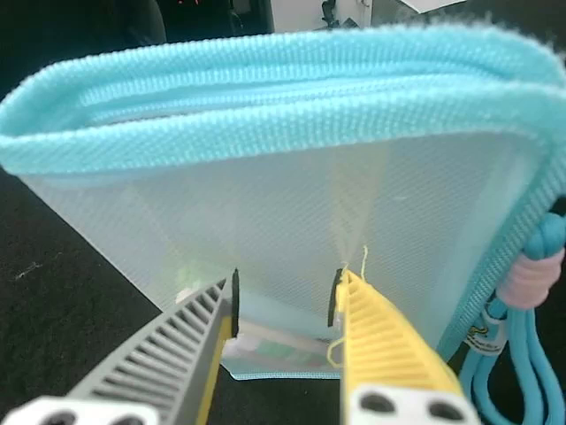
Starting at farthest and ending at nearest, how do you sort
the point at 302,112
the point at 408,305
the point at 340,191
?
the point at 408,305 > the point at 340,191 > the point at 302,112

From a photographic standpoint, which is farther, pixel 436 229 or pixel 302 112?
pixel 436 229

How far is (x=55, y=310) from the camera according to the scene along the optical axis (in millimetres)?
318

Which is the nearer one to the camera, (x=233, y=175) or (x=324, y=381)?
(x=233, y=175)

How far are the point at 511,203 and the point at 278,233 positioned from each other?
7.7cm

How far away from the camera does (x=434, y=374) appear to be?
0.340ft

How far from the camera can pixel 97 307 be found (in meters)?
0.312

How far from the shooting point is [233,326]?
14.8 centimetres

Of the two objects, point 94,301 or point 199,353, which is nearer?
point 199,353

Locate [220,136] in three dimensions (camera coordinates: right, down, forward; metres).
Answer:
(-0.013, -0.017, 0.097)

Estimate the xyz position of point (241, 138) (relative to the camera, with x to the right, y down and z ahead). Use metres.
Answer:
(-0.008, -0.017, 0.097)

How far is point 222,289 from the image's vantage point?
0.146 m

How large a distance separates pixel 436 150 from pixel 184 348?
0.298 feet

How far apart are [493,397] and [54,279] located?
1.084 feet

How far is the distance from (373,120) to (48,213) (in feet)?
1.251

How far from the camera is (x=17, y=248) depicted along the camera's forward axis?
0.368 meters

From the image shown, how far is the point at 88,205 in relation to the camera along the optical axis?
13.8 centimetres

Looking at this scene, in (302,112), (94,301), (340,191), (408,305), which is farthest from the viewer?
(94,301)

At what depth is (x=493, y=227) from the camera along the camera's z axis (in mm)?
138

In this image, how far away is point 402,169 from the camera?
0.121 metres

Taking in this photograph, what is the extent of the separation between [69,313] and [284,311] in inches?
7.90

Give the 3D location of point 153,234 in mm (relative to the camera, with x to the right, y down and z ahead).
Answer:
(-45, 10, 152)

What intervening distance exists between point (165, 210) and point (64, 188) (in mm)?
32
